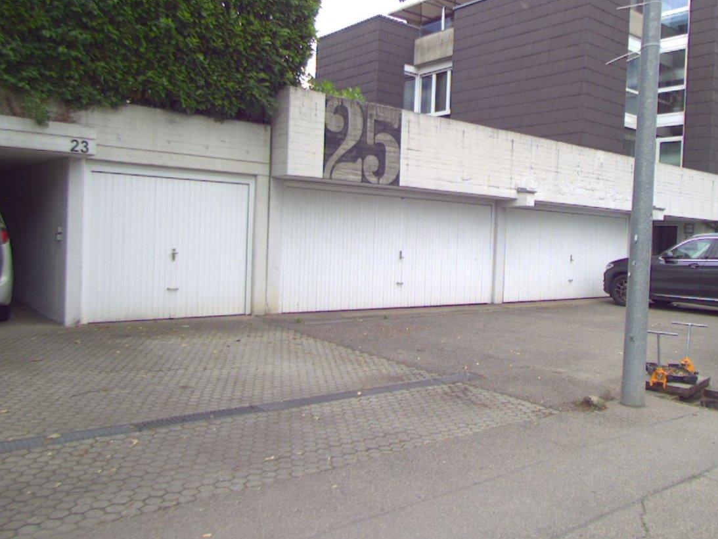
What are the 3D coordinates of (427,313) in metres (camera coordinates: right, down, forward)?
(1.19, 0.74, 11.24)

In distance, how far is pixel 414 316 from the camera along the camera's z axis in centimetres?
1080

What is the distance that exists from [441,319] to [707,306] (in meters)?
7.38

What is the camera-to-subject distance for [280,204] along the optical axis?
1057cm

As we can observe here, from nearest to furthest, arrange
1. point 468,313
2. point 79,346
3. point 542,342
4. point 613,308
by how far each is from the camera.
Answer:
point 79,346
point 542,342
point 468,313
point 613,308

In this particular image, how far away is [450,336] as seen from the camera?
8.99 metres

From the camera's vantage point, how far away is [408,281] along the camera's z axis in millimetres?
12379

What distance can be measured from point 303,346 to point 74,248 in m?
3.35

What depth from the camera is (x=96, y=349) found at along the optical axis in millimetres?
7263

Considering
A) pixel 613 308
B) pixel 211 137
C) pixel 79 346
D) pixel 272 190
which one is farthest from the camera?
pixel 613 308

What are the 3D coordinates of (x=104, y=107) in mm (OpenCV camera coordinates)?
(-3395, -2093, 8850)

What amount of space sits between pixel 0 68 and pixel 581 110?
14879mm

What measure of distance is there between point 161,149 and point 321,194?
111 inches

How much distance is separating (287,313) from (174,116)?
339cm

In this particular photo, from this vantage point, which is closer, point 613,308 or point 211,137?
point 211,137

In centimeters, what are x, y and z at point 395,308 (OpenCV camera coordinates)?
(66, 68, 1182)

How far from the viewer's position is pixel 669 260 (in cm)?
1359

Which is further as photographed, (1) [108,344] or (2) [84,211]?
(2) [84,211]

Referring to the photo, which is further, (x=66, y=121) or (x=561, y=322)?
(x=561, y=322)

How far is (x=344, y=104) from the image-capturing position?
34.8ft

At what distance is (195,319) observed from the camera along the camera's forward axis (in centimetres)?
946

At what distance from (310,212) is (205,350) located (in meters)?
4.09

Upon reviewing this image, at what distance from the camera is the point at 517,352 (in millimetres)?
7995
